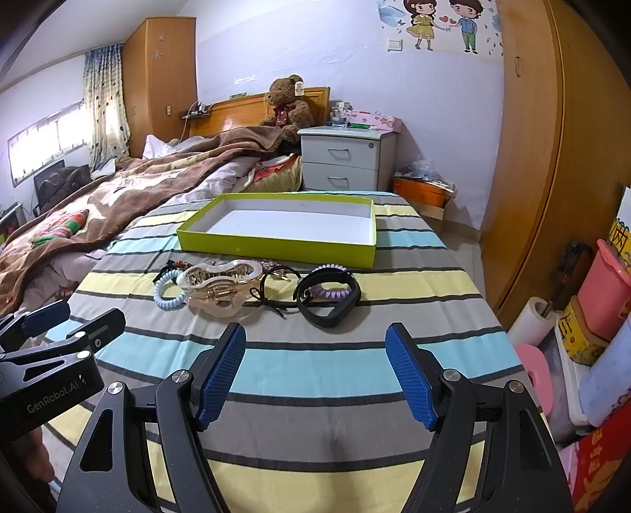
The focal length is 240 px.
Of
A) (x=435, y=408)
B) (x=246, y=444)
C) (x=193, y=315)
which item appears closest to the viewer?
(x=435, y=408)

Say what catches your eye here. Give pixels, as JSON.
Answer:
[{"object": "pink bin", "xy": [605, 295]}, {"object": "paper roll", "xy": [532, 319]}]

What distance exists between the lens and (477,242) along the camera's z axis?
128.5cm

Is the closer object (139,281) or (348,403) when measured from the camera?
(348,403)

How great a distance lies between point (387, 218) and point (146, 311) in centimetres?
38.4

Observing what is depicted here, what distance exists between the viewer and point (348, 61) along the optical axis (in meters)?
1.108

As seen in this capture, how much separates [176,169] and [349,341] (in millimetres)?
1345

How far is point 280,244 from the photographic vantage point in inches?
11.20

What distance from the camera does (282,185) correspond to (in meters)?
1.099

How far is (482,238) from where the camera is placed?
1204 mm

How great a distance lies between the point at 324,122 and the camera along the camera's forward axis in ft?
4.253

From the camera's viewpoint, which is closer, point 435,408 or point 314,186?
point 435,408

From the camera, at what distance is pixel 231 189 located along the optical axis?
87.9 cm

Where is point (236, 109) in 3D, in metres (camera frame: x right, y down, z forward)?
(-0.619, -1.239, 1.571)

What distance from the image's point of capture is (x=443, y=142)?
3.701 ft

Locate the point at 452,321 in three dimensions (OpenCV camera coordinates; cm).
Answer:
(14.1, 5.7, 21.3)

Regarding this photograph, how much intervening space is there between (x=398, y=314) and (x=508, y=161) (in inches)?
42.40

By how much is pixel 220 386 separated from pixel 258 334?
13.5 centimetres
